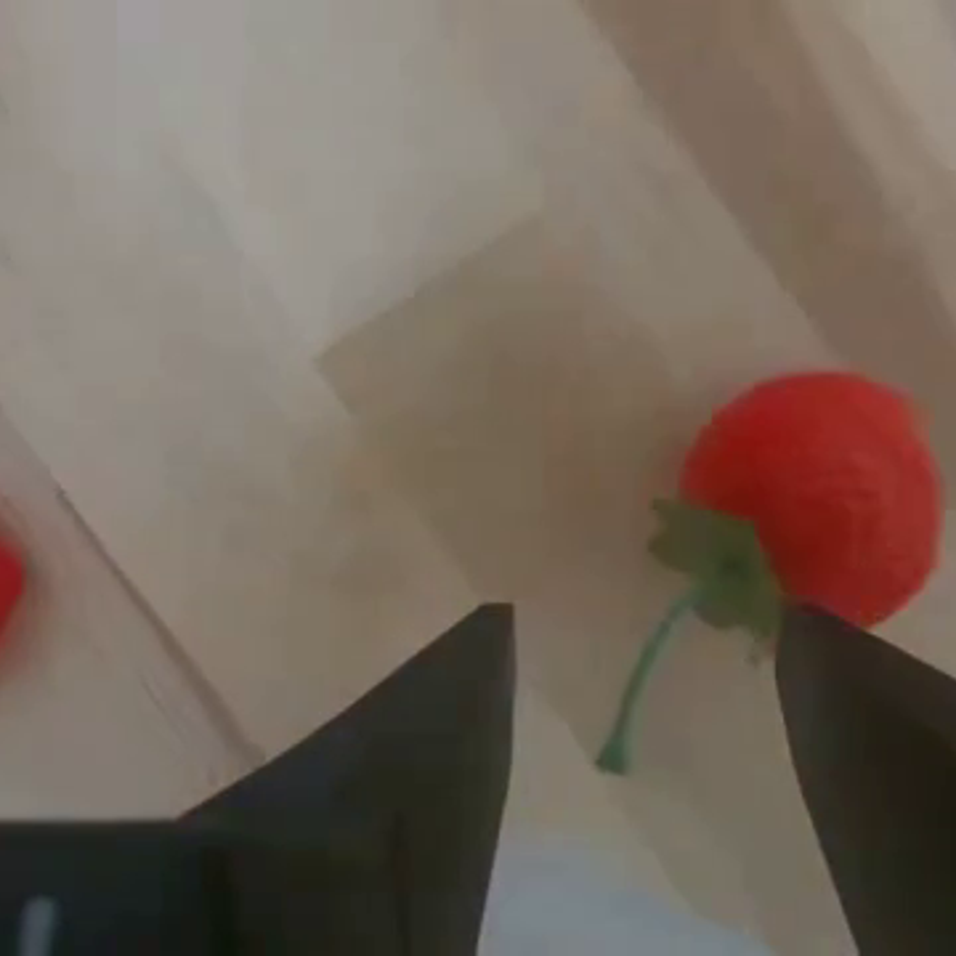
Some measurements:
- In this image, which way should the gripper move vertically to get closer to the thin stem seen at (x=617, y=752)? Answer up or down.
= down
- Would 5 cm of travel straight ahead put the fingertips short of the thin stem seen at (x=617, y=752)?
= No
